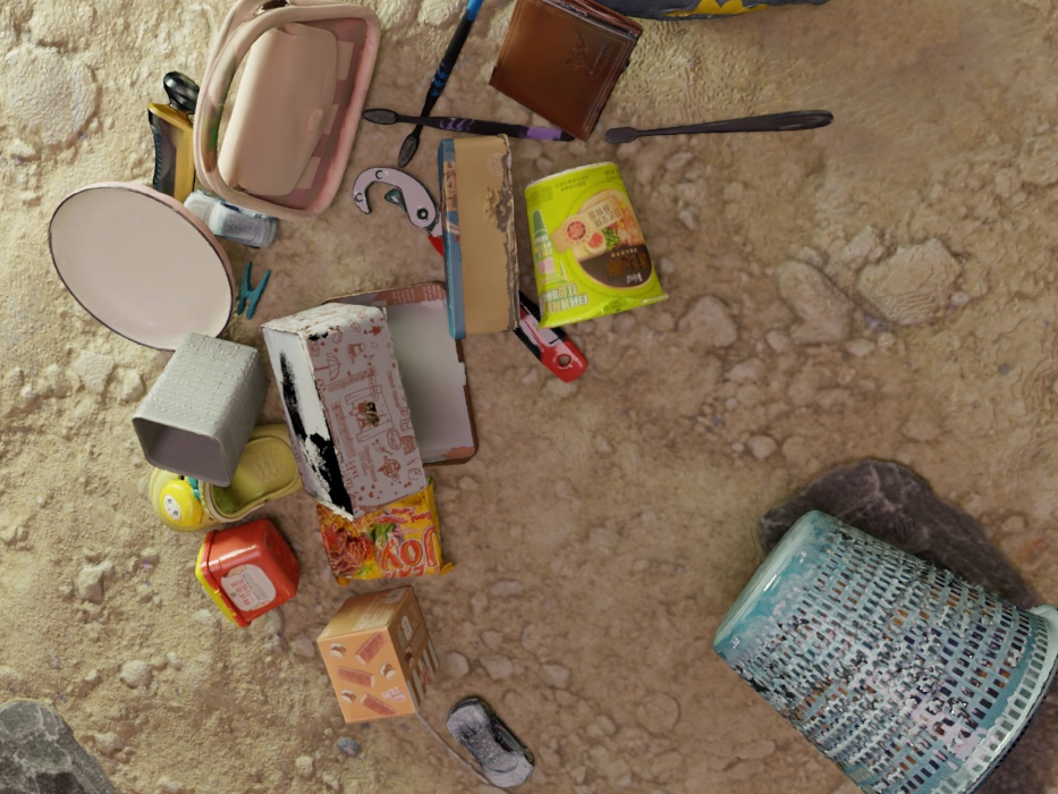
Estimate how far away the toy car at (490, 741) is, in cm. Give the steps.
Edge pixels: (454, 705), (523, 783)
Actual size ≈ 10.7 cm
Apparent size = sqrt((523 - 454)^2 + (783 - 705)^2) = 104 px
Focal length ≈ 1040 px
Distance = focal length * actual size / apparent size = 1040 * 10.7 / 104 = 107.0 cm
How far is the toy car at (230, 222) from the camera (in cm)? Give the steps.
Edge pixels: (184, 203), (276, 237)
Actual size ≈ 9.3 cm
Apparent size = sqrt((276 - 184)^2 + (237 - 203)^2) = 98 px
Distance = focal length * actual size / apparent size = 1040 * 9.3 / 98 = 98.7 cm
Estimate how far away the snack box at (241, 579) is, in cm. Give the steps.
Edge pixels: (212, 530), (264, 614)
Actual size ≈ 10.1 cm
Apparent size = sqrt((264 - 212)^2 + (614 - 530)^2) = 99 px
Distance = focal length * actual size / apparent size = 1040 * 10.1 / 99 = 106.1 cm
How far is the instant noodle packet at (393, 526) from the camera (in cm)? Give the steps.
Edge pixels: (324, 551), (439, 525)
Actual size ≈ 11.7 cm
Apparent size = sqrt((439 - 324)^2 + (551 - 525)^2) = 118 px
Distance = focal length * actual size / apparent size = 1040 * 11.7 / 118 = 103.1 cm
